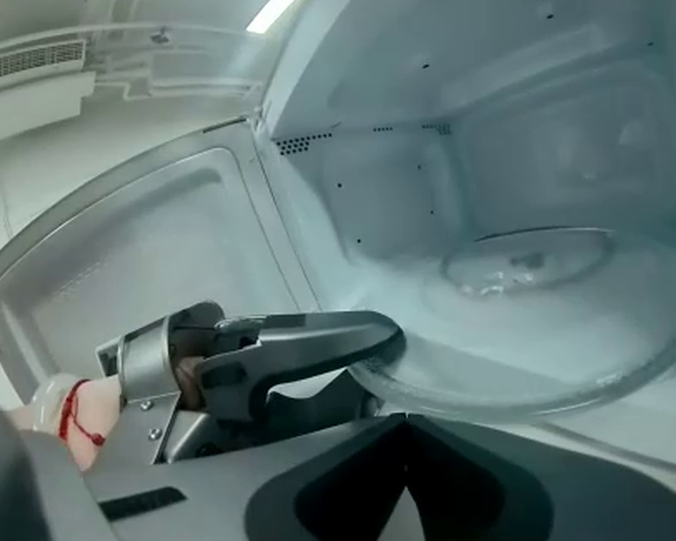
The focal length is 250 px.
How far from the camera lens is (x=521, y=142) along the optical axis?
242 mm

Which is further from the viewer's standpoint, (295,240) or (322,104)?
(295,240)

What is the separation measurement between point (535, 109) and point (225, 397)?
1.266 feet

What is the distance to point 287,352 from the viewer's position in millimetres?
118

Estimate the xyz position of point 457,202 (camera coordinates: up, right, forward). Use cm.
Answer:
(10.5, 17.0, 33.8)

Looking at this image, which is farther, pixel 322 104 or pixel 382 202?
pixel 382 202

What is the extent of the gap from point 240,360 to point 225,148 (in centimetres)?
18.9

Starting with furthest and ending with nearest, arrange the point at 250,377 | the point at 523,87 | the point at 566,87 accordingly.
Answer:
the point at 523,87, the point at 566,87, the point at 250,377

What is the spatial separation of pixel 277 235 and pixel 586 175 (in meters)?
0.332

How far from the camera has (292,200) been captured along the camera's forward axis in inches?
9.33

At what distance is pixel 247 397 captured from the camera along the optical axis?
0.119 meters

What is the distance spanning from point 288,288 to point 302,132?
0.148 m

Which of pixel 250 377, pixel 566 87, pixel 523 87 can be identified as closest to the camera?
pixel 250 377

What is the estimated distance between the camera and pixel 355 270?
27.0 centimetres

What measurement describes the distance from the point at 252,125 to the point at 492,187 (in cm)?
30.2

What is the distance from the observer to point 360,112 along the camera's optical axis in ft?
0.764

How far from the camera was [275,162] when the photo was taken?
0.231 metres

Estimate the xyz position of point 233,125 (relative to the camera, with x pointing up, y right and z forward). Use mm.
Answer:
(131, -99, 220)

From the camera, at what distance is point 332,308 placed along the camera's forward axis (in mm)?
253

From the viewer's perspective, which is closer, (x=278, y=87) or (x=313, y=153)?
(x=278, y=87)

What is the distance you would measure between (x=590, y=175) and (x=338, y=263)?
0.294 meters

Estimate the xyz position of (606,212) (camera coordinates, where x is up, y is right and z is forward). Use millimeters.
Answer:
(75, 280, 172)

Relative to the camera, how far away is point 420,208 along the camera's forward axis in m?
0.322
